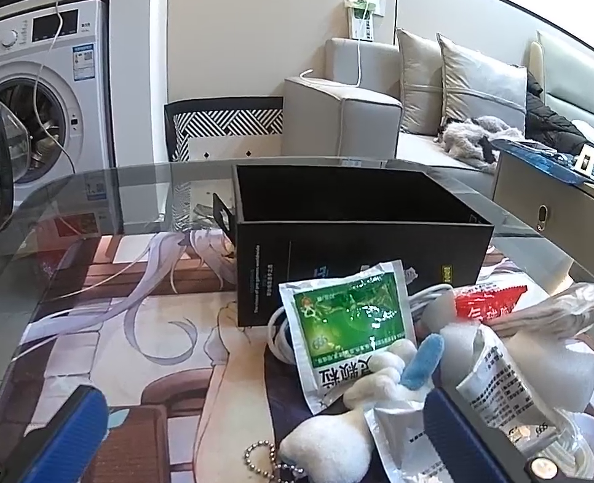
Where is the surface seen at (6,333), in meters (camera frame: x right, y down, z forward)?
(-0.206, 0.061, 0.205)

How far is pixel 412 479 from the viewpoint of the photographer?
13.9 centimetres

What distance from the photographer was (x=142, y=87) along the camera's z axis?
3.362 feet

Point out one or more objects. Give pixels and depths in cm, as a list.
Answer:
- mat (159, 336): 22.5 cm
- plush (331, 453): 14.1 cm

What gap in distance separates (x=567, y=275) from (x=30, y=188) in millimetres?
1357

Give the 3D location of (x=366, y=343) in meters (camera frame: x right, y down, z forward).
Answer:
(0.038, 0.053, 0.194)

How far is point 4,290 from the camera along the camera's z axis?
250mm

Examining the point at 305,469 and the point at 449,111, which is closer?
the point at 305,469

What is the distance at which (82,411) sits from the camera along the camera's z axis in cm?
8.4

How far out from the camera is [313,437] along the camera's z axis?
14.7cm

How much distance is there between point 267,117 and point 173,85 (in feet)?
1.494

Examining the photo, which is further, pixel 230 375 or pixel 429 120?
pixel 429 120

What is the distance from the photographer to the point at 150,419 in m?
0.168

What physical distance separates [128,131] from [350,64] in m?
0.966

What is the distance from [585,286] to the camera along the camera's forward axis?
157 mm

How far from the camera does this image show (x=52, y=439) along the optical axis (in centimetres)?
6.8

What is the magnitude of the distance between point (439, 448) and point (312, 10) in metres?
1.773

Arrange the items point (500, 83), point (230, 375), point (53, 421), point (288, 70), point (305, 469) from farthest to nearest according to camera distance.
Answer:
point (288, 70), point (500, 83), point (230, 375), point (305, 469), point (53, 421)
